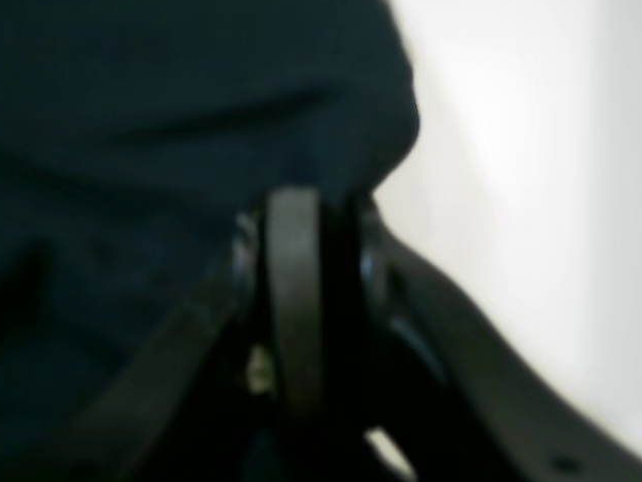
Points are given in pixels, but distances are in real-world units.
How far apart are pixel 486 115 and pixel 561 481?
0.131m

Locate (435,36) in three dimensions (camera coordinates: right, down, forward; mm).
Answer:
(35, -61, 171)

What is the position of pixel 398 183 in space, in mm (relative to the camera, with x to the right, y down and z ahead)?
(22, -16, 158)

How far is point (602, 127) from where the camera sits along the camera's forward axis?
168 mm

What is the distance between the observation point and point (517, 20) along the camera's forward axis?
175 mm

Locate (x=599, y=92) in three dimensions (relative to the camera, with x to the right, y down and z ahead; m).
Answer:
(0.085, -0.045, 0.171)

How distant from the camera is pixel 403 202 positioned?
157mm

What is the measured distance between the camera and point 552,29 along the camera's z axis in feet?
0.575

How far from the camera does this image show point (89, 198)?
0.147 m

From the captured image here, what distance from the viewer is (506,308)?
0.153 metres

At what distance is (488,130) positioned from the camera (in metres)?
0.165

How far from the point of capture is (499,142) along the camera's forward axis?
165 mm

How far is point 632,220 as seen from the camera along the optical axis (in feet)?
0.531
